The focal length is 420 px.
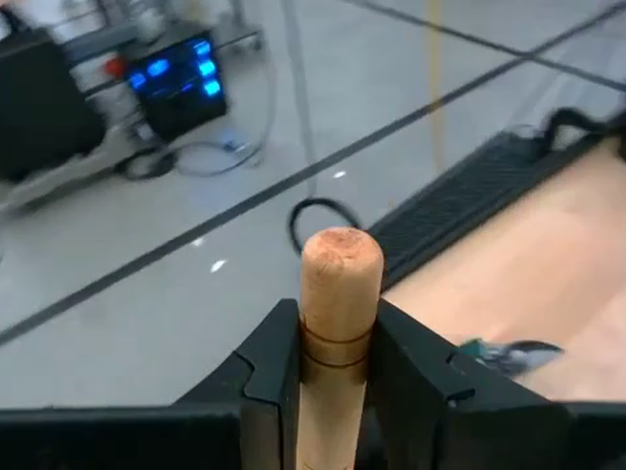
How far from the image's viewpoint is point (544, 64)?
262.8 cm

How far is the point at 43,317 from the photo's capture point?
1588mm

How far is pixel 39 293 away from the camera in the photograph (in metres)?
1.677

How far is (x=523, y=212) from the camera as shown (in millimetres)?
569

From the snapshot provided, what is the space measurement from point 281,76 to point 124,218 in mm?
1467

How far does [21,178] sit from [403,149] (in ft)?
6.221

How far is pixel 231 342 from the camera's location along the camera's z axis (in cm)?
144.4

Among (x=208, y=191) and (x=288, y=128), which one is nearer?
(x=208, y=191)

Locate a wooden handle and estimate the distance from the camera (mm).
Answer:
(338, 307), 86 mm

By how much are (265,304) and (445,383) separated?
1510 mm

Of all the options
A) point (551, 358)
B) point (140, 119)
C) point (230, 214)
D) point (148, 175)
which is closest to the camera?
point (551, 358)

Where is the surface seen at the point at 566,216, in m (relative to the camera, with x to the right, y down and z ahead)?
(0.323, -0.024, 0.558)

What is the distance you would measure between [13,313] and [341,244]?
1976mm

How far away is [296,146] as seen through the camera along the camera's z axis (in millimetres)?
2231

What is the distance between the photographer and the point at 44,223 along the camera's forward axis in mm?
1984

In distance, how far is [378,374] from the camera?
86mm

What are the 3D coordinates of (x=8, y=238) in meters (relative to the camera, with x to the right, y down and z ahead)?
(-1.471, 0.015, 1.931)

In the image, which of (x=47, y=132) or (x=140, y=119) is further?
(x=140, y=119)
